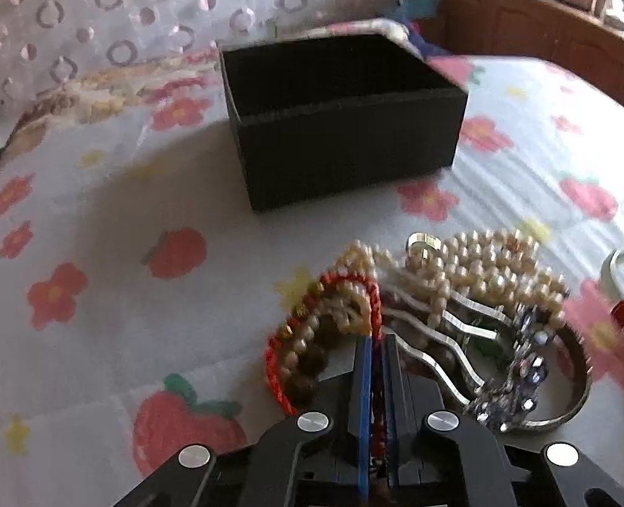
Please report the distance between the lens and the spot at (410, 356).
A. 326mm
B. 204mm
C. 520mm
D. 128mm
D
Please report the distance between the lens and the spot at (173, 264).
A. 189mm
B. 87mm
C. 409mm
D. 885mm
A
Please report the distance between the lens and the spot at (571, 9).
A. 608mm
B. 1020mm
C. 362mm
B
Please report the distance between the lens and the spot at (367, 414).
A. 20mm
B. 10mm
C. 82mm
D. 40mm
C
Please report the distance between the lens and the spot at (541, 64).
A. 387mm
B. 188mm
A
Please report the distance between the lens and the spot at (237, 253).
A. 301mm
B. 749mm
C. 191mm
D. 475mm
C
